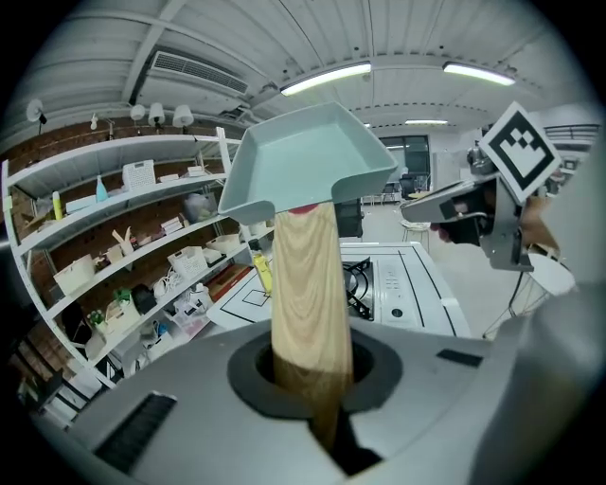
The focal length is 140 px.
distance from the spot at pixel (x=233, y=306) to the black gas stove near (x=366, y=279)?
17.8 inches
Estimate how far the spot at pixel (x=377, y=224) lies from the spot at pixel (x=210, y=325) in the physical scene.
144.2 inches
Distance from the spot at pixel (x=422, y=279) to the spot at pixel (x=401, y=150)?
230.8 inches
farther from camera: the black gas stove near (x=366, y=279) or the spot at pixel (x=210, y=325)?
the spot at pixel (x=210, y=325)
